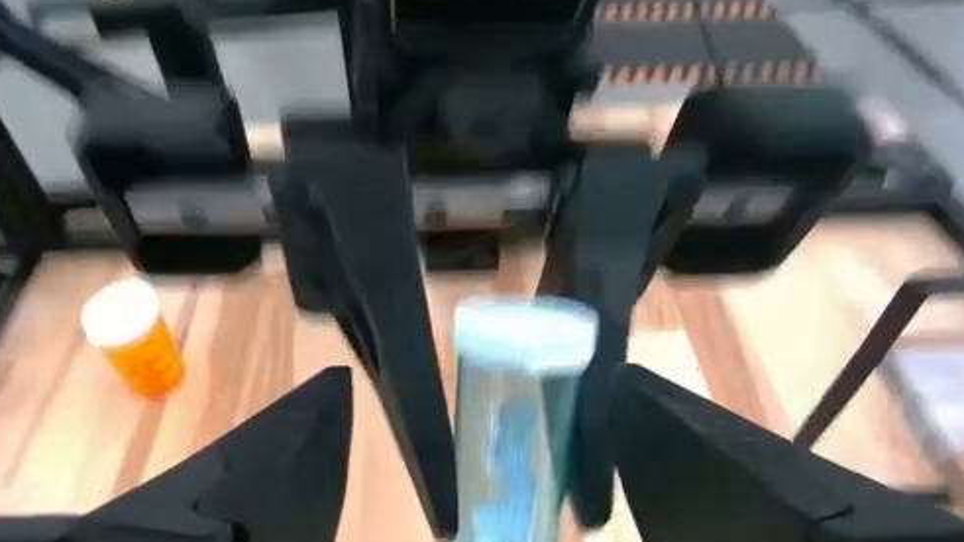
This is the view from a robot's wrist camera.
Along the gripper's own axes, the white cap near (531,336) is offset from the fingertips by 0.7 centimeters to the right, 0.9 centimeters up and 0.2 centimeters forward.
